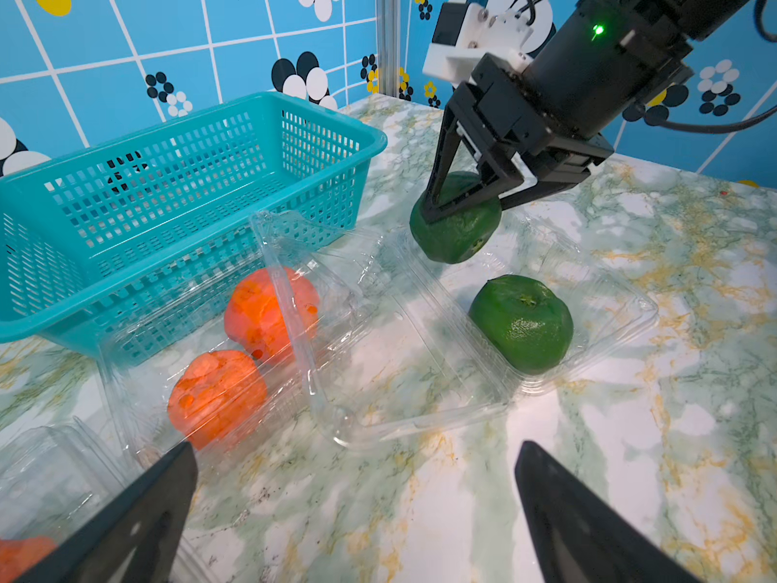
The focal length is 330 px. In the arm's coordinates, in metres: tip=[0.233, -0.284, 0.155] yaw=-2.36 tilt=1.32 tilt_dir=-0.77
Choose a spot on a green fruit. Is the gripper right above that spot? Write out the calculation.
Green fruit: pixel (519, 314)
Where the gripper would land: (367, 563)
Offset right in the image ≈ 0.120 m
Offset up in the image ≈ 0.124 m
Image right, in the arm's axes = (cos(yaw), sin(yaw)) = (cos(-2.36), sin(-2.36)) = (-0.710, -0.704)
Image up, in the arm's axes = (-sin(yaw), cos(yaw)) = (0.704, -0.710)
Move = offset right × image right + offset up × image up = 0.120 × (-0.710, -0.704) + 0.124 × (0.704, -0.710) = (0.002, -0.173) m
Target = tip + move = (0.233, -0.284) + (0.002, -0.173) = (0.235, -0.457) m
Distance to move = √(0.002² + (-0.173)²) = 0.173 m
Lined up (within 0.02 m)? 0.173 ≥ 0.02, so no
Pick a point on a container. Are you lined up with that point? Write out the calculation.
Container: pixel (613, 310)
Where the gripper would land: (367, 563)
Offset right in the image ≈ 0.231 m
Offset up in the image ≈ 0.162 m
Image right, in the arm's axes = (cos(yaw), sin(yaw)) = (cos(-2.36), sin(-2.36)) = (-0.710, -0.704)
Image up, in the arm's axes = (-sin(yaw), cos(yaw)) = (0.704, -0.710)
Move = offset right × image right + offset up × image up = 0.231 × (-0.710, -0.704) + 0.162 × (0.704, -0.710) = (-0.050, -0.278) m
Target = tip + move = (0.233, -0.284) + (-0.050, -0.278) = (0.183, -0.562) m
Distance to move = √((-0.050)² + (-0.278)²) = 0.282 m
Lined up (within 0.02 m)? 0.282 ≥ 0.02, so no
